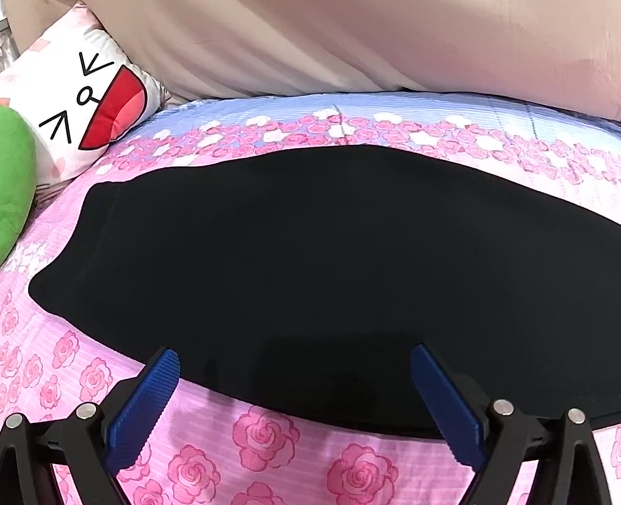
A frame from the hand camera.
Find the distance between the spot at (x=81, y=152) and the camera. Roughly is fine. approximately 417 millimeters
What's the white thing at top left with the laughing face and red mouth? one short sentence It's a pillow with a cartoon face on it.
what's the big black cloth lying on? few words a pink floral bedsheet
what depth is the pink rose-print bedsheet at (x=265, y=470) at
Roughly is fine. approximately 123 millimeters
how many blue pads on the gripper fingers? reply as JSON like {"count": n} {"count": 2}
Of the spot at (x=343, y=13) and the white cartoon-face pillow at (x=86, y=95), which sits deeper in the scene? the white cartoon-face pillow
